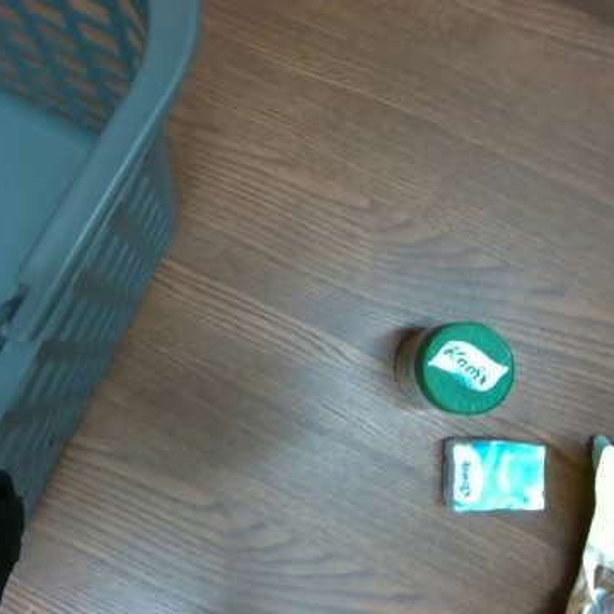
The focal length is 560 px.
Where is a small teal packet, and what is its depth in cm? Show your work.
Position in the image: (493, 469)
Opposite edges: (444, 474), (543, 474)
Apparent size = 543 - 444 = 99 px
True size ≈ 7.7 cm
Depth = focal length · true size / apparent size = 560 · 7.7 / 99 = 43.6 cm
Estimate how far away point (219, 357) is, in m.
0.465
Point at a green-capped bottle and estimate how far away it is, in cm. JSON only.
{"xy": [456, 367], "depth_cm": 38.6}
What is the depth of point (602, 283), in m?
0.485
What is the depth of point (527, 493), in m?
0.436
